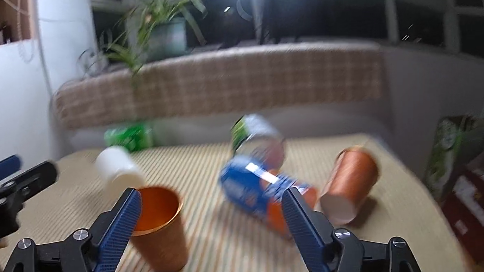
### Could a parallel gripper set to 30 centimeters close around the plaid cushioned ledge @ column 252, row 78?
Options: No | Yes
Yes

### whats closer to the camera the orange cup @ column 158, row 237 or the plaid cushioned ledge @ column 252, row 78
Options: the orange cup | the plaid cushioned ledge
the orange cup

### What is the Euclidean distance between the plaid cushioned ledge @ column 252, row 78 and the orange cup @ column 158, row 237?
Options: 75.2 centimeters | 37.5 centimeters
37.5 centimeters

